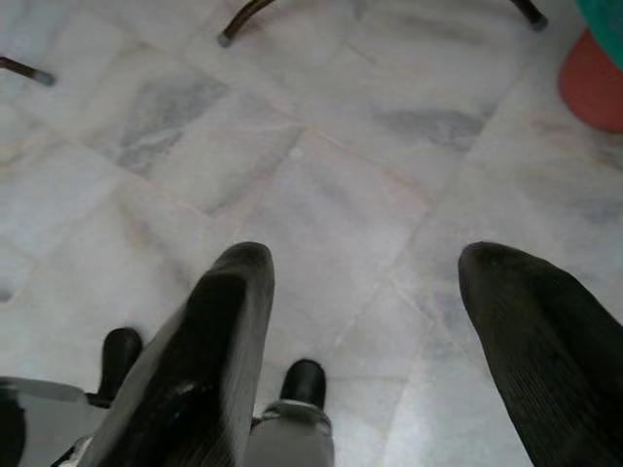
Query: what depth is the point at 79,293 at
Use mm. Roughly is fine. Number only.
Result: 695
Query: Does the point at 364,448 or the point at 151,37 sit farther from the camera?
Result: point at 151,37
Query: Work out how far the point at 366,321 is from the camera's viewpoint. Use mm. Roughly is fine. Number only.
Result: 640
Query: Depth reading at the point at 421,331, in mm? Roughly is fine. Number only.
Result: 630
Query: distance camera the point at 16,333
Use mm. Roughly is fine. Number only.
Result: 689
